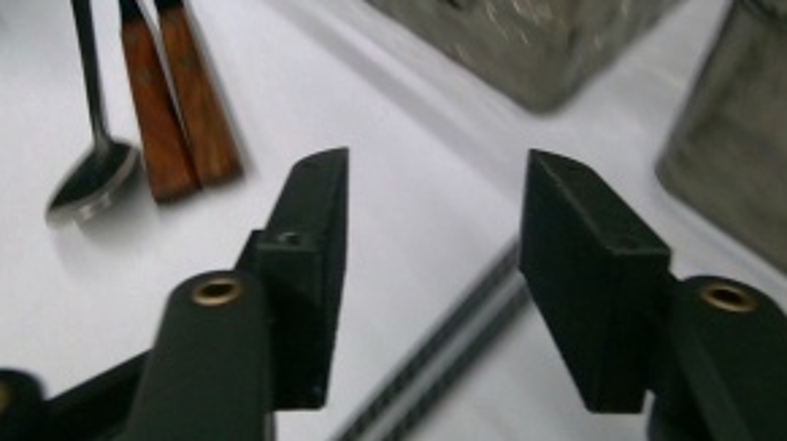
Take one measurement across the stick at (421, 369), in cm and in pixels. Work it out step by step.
Actual size ≈ 1.3 cm
Endpoints: (409, 358), (445, 391)
Size in pixels = √((445 − 409)² + (391 − 358)²) = 49 px
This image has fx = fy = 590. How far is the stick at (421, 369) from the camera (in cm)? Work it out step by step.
Depth = focal length × actual size ÷ size in pixels = 590 × 1.3 ÷ 49 = 15.7 cm
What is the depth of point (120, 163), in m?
0.21
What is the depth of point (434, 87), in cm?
22.3
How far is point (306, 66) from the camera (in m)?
0.24
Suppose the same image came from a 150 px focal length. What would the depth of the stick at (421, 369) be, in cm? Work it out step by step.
Depth = focal length × actual size ÷ size in pixels = 150 × 1.3 ÷ 49 = 4.0 cm
